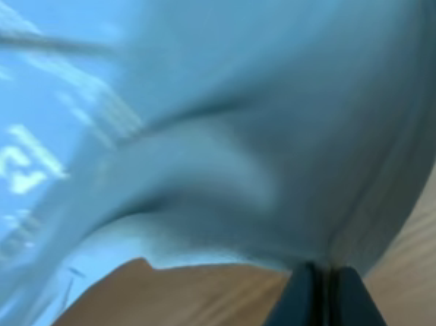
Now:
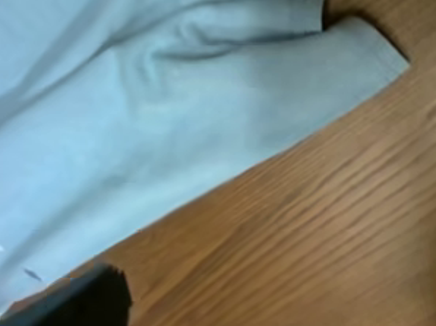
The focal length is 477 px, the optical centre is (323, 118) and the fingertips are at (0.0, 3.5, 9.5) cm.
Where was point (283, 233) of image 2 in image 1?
[399, 234]
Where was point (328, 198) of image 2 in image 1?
out of view
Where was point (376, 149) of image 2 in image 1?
out of view
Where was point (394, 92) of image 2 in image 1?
out of view
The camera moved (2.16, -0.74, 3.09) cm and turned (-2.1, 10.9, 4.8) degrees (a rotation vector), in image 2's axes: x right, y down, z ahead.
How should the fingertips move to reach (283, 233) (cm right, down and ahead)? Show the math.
Match in image 1: (399, 234)
Lens distortion: small
With the camera's turn undone = (399, 234) rotated by (2.1, -10.9, -4.8) degrees = (316, 211)
Disparity in x = 316 - 283 = 33 px
Pixels from centre = 316 - 323 = -7 px
Depth = (focal length * move right - pixels from centre * move ahead) / disparity = (477 * 2.16 - (-7) * 3.09) / 33 = (1030.32 - (-21.63)) / 33 = 1051.95 / 33 = 31.9 cm
Right of the camera = (x - centre x) * depth / focal length = (283 - 323) * 31.9 / 477 = -2.7 cm
Down from the camera = (y - centre y) * depth / focal length = (233 - 118) * 31.9 / 477 = 7.7 cm
Offset = (right, down, depth) - fingertips = (-2.7, 7.7, 31.9) - (0.0, 3.5, 9.5) = (-2.7, 4.2, 22.4) cm
Between the fingers? no
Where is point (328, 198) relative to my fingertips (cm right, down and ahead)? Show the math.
Match in image 1: out of view, so can't triangulate
Depth: about 30.9 cm
Right of the camera = (x - centre x) * depth / focal length = (328 - 323) * 30.9 / 477 = 0.3 cm
Down from the camera = (y - centre y) * depth / focal length = (198 - 118) * 30.9 / 477 = 5.2 cm
Offset = (right, down, depth) - fingertips = (0.3, 5.2, 30.9) - (0.0, 3.5, 9.5) = (0.3, 1.7, 21.4) cm
Between the fingers? no
